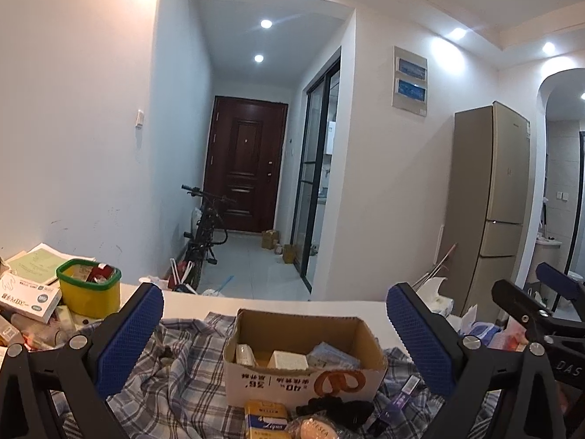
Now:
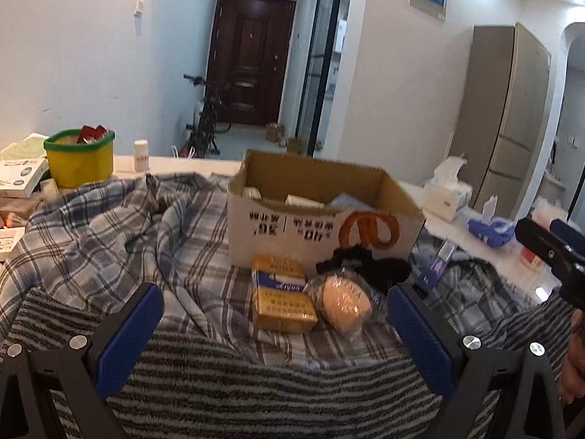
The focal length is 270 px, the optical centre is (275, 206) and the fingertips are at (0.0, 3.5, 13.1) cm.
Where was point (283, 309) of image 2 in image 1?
out of view
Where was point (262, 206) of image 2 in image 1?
[251, 370]
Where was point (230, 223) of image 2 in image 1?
[226, 379]
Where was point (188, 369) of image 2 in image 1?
out of view
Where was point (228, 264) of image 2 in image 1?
[226, 404]
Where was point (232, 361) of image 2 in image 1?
out of view
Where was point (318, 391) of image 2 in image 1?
out of view
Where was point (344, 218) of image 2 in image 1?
[317, 375]
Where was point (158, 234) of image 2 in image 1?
[168, 383]
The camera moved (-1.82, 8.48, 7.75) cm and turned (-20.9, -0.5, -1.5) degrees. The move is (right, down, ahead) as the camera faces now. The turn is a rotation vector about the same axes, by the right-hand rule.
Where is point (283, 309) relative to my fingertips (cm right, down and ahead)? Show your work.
In image 1: out of view, so can't triangulate
Depth ≈ 21.6 cm
Right of the camera ≈ 0.6 cm
Down from the camera ≈ 8.7 cm
From the fingertips = (right, down, depth) - fingertips = (0.6, 8.7, 21.6) - (0.0, 3.5, 13.1) = (0.6, 5.2, 8.5) cm
If I closed now, would that point be between the fingertips? no
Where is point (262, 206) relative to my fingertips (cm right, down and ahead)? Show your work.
In image 1: (251, 370)
Lens distortion: too large to triangulate
Depth ≈ 26.1 cm
Right of the camera = (x - centre x) * depth / focal length = (262 - 275) * 26.1 / 270 = -1.3 cm
Down from the camera = (y - centre y) * depth / focal length = (206 - 206) * 26.1 / 270 = 0.0 cm
From the fingertips = (right, down, depth) - fingertips = (-1.3, 0.0, 26.1) - (0.0, 3.5, 13.1) = (-1.3, -3.5, 13.0) cm
If I closed now, would that point be between the fingertips? no
